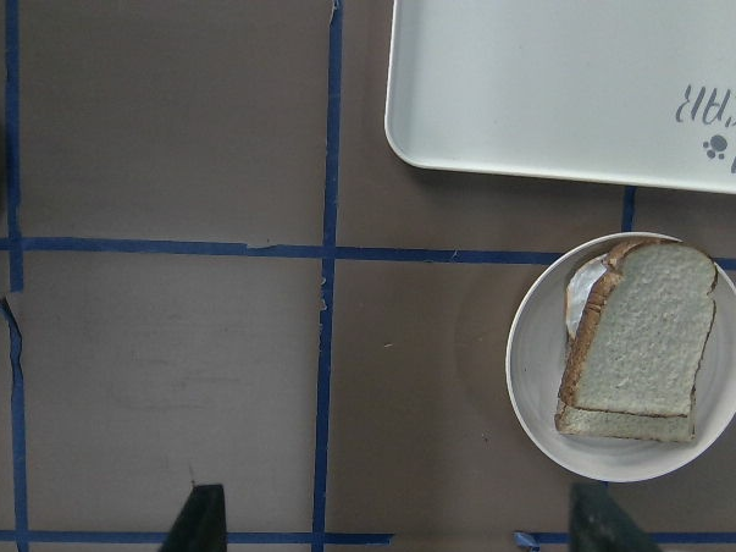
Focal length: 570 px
the bread at pixel [645, 324] vert. offset from the gripper axis, wrist cam = Up 6 mm.
the bread at pixel [645, 324] forward distance from tips along the approach axis = 266 mm.
approach-axis distance from fingertips to the plate at pixel [536, 338] = 301 mm.
the bread at pixel [645, 324] sideways correction = Right 206 mm.
fingertip-to-plate at pixel [536, 338] lateral offset = Right 138 mm.
